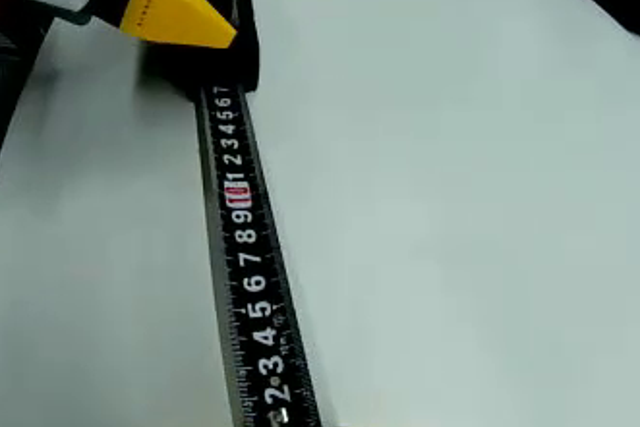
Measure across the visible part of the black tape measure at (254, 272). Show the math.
Physical size ≈ 2.4 cm
Endpoints: (215, 282), (283, 266)
Size in the image = √((283 − 215)² + (282 − 266)²) = 70 px
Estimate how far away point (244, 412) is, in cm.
11.0
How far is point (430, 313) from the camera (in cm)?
13.7
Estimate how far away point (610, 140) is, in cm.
17.6
